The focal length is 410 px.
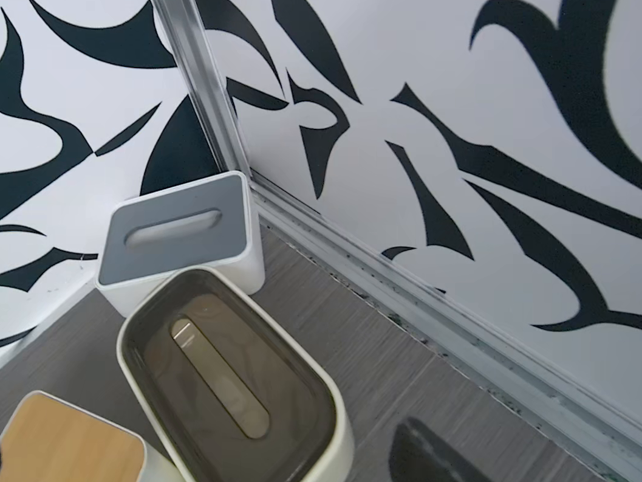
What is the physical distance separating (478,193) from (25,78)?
0.420 metres

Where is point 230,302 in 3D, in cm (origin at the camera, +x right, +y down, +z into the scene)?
(-7.9, 4.9, 35.0)

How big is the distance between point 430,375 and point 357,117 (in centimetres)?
21.0

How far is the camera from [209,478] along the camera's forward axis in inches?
10.81

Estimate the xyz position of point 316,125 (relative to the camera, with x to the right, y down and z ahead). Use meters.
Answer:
(-0.007, -0.111, 0.428)

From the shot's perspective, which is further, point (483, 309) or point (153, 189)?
point (153, 189)

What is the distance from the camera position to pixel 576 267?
1.153ft

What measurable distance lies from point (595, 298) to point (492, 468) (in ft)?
0.437

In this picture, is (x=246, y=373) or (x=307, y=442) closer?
(x=307, y=442)

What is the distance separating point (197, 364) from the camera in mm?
323

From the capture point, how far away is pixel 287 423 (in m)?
0.291

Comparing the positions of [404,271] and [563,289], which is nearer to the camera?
[563,289]

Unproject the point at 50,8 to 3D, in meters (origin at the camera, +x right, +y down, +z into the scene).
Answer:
(-0.256, -0.211, 0.326)

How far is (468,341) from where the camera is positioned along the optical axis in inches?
15.79

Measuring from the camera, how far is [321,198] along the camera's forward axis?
1.658 ft

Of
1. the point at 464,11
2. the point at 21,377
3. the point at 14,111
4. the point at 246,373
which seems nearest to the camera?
the point at 464,11

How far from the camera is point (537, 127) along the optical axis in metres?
0.297

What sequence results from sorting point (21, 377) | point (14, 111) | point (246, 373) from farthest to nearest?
point (21, 377), point (14, 111), point (246, 373)

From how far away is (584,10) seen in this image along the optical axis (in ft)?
0.786

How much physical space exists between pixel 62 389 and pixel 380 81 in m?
0.422

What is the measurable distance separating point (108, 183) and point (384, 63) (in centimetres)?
33.6

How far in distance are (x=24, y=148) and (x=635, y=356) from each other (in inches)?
21.56

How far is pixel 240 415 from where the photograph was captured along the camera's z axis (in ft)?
0.976
